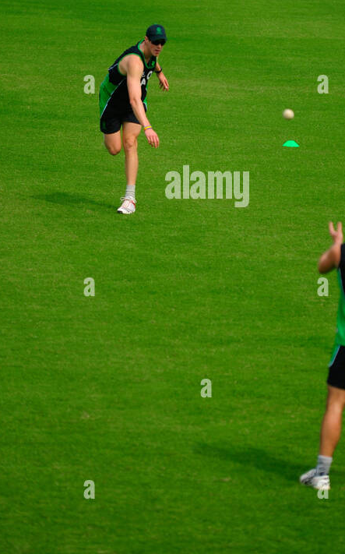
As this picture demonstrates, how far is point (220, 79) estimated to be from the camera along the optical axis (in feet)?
66.0

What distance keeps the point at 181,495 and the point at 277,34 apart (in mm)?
16352

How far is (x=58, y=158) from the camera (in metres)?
15.9

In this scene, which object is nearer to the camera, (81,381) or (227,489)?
(227,489)

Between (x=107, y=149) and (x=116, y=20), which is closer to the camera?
(x=107, y=149)

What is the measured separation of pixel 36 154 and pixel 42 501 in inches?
348

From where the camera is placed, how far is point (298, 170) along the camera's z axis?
51.4ft

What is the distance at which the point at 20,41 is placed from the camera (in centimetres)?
2197

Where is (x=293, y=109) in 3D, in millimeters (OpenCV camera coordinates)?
(1820, -2508, 18584)

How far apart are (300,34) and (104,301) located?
13.2 metres

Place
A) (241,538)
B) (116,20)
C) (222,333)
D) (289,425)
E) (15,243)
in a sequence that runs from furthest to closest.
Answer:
(116,20) > (15,243) > (222,333) > (289,425) > (241,538)

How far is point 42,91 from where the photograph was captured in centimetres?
1907

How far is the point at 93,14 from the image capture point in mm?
23747

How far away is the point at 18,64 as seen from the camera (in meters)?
20.6

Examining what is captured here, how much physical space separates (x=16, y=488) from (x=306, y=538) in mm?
1861

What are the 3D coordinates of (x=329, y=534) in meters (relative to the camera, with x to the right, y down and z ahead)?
(0.94, 1.53, 7.48)

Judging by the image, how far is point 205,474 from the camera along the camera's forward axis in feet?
26.8

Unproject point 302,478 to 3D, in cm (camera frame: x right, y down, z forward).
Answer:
(83, 129, 803)

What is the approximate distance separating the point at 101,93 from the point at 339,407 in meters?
7.02

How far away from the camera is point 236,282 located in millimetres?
11751

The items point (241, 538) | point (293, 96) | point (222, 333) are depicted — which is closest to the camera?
point (241, 538)

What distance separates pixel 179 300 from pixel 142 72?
326cm

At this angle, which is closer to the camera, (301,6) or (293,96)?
(293,96)
